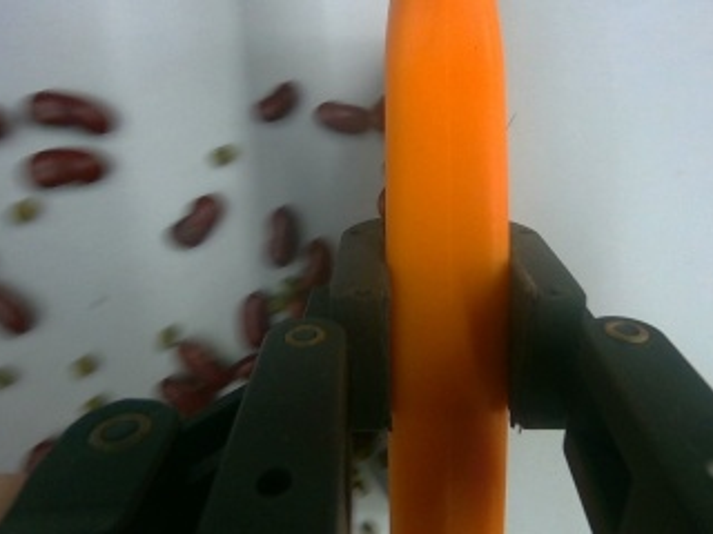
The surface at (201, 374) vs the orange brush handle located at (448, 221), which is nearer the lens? the orange brush handle located at (448, 221)
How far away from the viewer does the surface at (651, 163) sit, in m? 0.192 m
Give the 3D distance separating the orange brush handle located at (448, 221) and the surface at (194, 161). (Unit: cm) 8.1 cm
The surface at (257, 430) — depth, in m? 0.055 m
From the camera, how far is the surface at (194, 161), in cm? 12.9 cm
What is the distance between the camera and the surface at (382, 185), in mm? 148 mm
